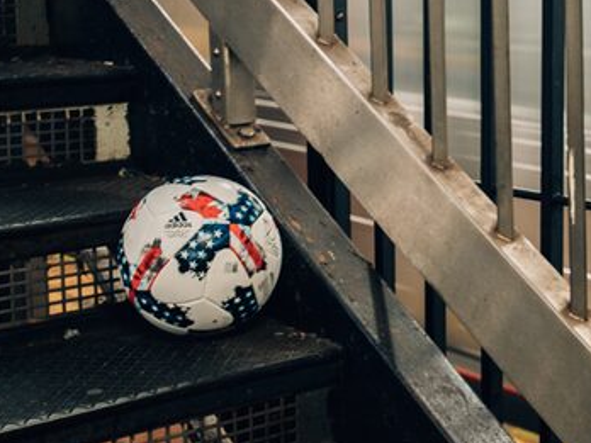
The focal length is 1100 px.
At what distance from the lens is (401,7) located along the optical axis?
14.1 feet

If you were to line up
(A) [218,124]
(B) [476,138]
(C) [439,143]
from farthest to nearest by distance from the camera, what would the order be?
(B) [476,138], (A) [218,124], (C) [439,143]

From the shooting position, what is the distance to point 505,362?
1.69 meters

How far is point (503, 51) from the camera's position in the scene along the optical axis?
1608mm

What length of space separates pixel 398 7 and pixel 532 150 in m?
0.93

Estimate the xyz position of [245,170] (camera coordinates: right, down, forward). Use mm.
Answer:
(-94, -98, 2139)

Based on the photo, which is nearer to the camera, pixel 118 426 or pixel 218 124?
pixel 118 426

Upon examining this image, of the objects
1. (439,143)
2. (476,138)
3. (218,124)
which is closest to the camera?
(439,143)

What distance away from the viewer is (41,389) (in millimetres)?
1842

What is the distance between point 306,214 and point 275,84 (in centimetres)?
27

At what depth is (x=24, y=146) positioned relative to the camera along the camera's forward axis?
239 centimetres

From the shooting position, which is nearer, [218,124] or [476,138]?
[218,124]

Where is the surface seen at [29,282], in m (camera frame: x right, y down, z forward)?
(-0.48, 0.11, 2.11)

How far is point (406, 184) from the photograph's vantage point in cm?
178

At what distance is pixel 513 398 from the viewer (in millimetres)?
4408

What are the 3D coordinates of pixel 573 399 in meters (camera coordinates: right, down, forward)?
(0.40, 0.26, 1.59)

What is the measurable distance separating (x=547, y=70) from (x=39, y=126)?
110cm

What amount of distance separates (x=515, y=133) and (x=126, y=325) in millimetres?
2161

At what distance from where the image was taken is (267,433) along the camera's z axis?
1988mm

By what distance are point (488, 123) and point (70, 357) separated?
86cm

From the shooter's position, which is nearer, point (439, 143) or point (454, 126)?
point (439, 143)

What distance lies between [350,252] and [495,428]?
44 cm

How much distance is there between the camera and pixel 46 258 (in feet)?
6.98
